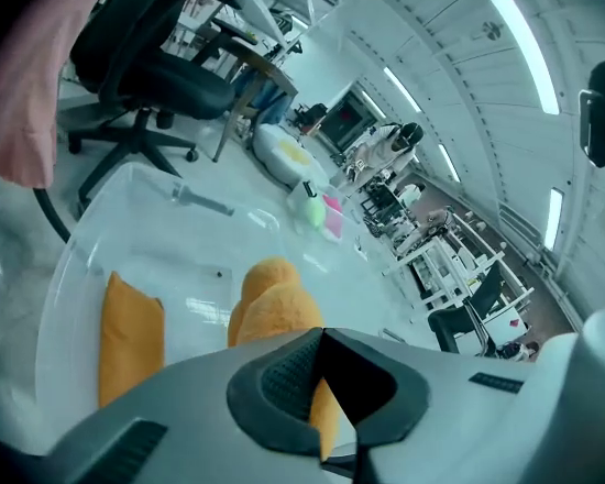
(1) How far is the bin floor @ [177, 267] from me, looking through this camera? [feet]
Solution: 1.6 feet
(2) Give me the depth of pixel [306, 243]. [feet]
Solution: 3.7 feet
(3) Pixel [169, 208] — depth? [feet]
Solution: 1.9 feet
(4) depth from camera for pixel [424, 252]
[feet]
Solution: 5.4 feet
